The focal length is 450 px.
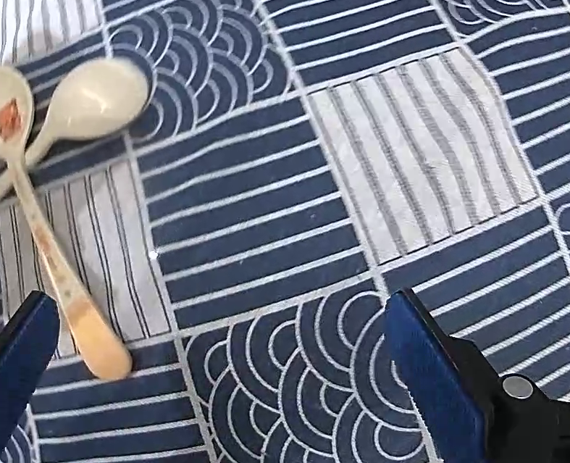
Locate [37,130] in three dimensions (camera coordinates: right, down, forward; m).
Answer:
(-0.113, -0.045, 0.179)

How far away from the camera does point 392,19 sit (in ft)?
0.574

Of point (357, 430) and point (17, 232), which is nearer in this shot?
point (357, 430)

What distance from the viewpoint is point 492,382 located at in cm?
8.1

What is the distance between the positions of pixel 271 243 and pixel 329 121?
0.171ft

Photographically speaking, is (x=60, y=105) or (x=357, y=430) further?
(x=60, y=105)

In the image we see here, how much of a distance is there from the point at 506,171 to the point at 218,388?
13.3 centimetres

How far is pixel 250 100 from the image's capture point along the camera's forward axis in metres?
0.173

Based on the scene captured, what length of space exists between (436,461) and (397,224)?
3.46 inches

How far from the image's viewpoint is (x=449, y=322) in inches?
5.84

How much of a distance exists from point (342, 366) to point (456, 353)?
0.064 metres

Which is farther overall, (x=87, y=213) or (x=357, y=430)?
(x=87, y=213)

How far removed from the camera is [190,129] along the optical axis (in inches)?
6.81

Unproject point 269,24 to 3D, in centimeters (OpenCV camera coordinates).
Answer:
(-0.5, -8.9, 18.0)

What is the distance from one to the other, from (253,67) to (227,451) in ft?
0.493

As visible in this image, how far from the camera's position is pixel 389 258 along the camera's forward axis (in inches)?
6.10

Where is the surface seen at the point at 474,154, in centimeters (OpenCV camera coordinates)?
(7.3, -2.7, 15.9)

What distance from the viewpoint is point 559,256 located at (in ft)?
0.486

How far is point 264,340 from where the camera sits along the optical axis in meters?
0.153

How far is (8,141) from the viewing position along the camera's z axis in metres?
0.173

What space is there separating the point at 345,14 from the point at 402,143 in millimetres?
64
